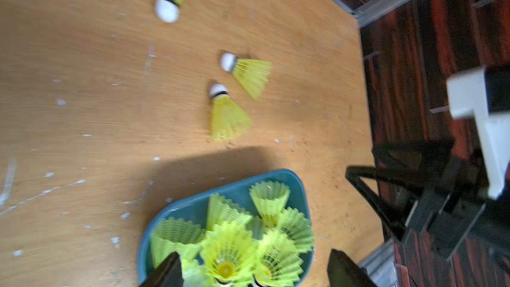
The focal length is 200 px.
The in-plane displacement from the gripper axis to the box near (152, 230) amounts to 10 cm left and 7 cm down.
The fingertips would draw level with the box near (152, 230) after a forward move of 8 cm.
